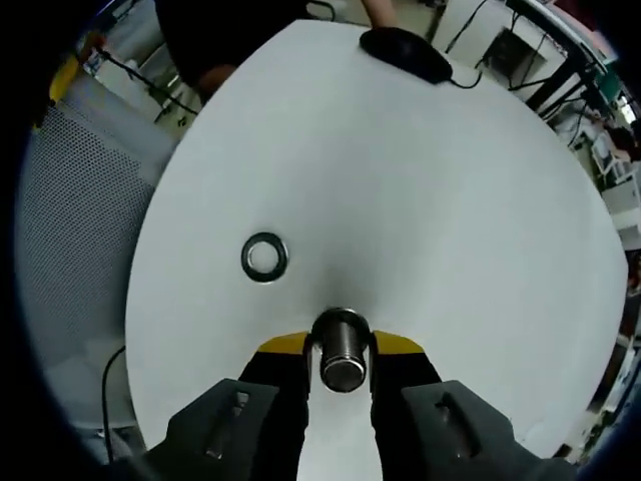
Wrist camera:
The distance between the lens and the surface at (374, 85) is 164 mm.
The scene depth at the surface at (180, 354) is 137 mm.
The estimated distance from the surface at (248, 249) to the surface at (345, 163) is 95 mm.
